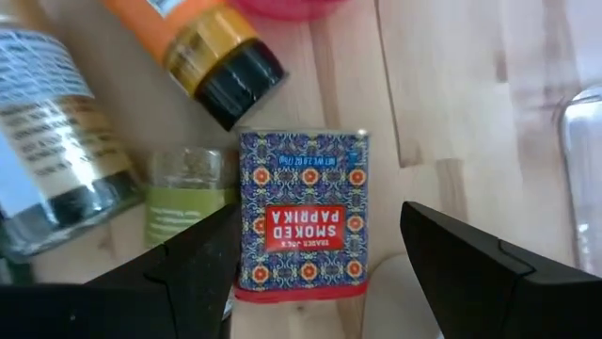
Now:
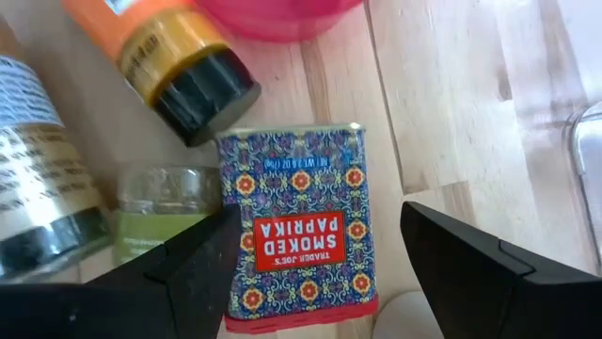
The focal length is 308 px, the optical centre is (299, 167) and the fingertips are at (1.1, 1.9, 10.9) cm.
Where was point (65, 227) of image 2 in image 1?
[103, 187]
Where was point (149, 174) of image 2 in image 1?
[173, 154]
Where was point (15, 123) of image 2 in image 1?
[54, 96]
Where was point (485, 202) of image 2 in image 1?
[475, 179]
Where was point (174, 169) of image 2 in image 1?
[196, 149]
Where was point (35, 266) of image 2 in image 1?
[79, 219]
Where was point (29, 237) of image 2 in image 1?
[74, 195]
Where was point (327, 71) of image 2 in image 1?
[334, 49]
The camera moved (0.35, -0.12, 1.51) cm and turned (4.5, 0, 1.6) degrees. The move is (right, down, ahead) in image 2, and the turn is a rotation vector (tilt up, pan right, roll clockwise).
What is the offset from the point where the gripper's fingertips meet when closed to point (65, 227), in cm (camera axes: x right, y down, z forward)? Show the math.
Match in image 1: (103, 187)
Lens distortion: small
Corrected for the turn = (103, 187) rotated by (-4.5, 0, -1.6) degrees = (102, 217)
Shift in x = 102 − 65 = 37 px
Pixels from centre = 102 − 299 = -197 px
Depth = (focal length × move right − pixels from centre × move ahead) ÷ shift = (308 × 0.35 − (-197) × 1.51) ÷ 37 = (107.8 − (-297.47)) ÷ 37 = 405.27 ÷ 37 = 11.0 cm
Right of the camera = (x − centre x) × depth ÷ focal length = (65 − 299) × 11.0 ÷ 308 = -8.4 cm
Down from the camera = (y − centre y) × depth ÷ focal length = (227 − 167) × 11.0 ÷ 308 = 2.1 cm
Offset = (right, down, depth) − fingertips = (-8.4, 2.1, 11.0) − (1.1, 1.9, 10.9) = (-9.5, 0.2, 0.1) cm
Would closing now pinch that exact spot? no
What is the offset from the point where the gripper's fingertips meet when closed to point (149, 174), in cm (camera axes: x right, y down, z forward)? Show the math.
Match in image 1: (173, 154)
Lens distortion: small
Corrected for the turn = (173, 154) rotated by (-4.5, 0, -1.6) degrees = (173, 182)
Shift in x = 173 − 149 = 24 px
Pixels from centre = 173 − 299 = -126 px
Depth = (focal length × move right − pixels from centre × move ahead) ÷ shift = (308 × 0.35 − (-126) × 1.51) ÷ 24 = (107.8 − (-190.26)) ÷ 24 = 298.06 ÷ 24 = 12.4 cm
Right of the camera = (x − centre x) × depth ÷ focal length = (149 − 299) × 12.4 ÷ 308 = -6.0 cm
Down from the camera = (y − centre y) × depth ÷ focal length = (174 − 167) × 12.4 ÷ 308 = 0.3 cm
Offset = (right, down, depth) − fingertips = (-6.0, 0.3, 12.4) − (1.1, 1.9, 10.9) = (-7.1, -1.6, 1.5) cm
Would closing now pinch that exact spot? no
